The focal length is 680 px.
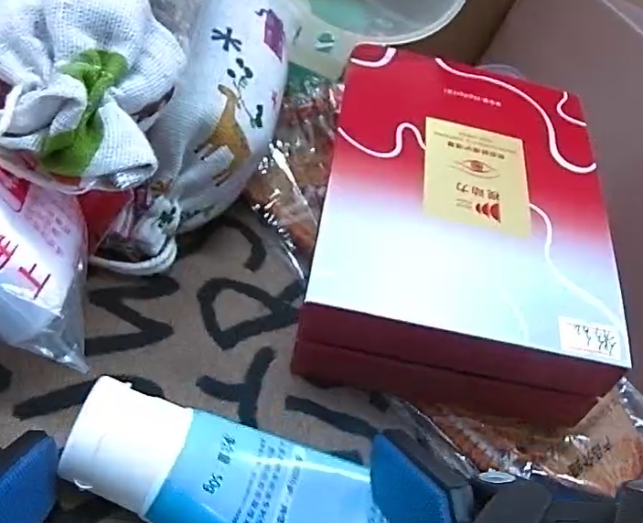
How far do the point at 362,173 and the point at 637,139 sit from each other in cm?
15.4

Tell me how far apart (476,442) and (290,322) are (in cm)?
7.5

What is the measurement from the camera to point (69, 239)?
0.168 meters

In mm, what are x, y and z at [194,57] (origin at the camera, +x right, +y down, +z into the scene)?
(-41, -69, 219)

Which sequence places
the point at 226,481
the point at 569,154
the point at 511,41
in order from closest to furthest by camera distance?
the point at 226,481, the point at 569,154, the point at 511,41

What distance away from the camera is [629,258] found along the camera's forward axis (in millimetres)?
293

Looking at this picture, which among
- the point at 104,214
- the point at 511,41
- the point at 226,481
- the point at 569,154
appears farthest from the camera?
the point at 511,41

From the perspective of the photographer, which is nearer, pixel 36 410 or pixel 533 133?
pixel 36 410

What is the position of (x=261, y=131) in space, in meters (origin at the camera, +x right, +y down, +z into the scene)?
(-0.021, -0.046, 0.238)

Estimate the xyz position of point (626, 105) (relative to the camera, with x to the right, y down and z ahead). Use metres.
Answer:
(0.148, -0.074, 0.300)

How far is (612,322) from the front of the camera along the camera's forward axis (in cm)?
20.1

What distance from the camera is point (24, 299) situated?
0.149m

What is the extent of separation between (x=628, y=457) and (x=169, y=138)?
0.636ft

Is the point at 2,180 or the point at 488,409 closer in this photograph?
the point at 2,180

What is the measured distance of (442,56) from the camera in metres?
0.396

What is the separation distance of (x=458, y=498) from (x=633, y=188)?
23.1cm

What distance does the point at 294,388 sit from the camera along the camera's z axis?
0.211 metres

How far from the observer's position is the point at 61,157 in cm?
15.3

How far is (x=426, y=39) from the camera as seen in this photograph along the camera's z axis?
0.384 meters

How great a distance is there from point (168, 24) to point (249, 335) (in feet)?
0.328

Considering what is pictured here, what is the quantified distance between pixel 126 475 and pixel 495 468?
0.122 meters

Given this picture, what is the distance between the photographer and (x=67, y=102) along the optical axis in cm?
14.7

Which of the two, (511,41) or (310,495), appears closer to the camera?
(310,495)
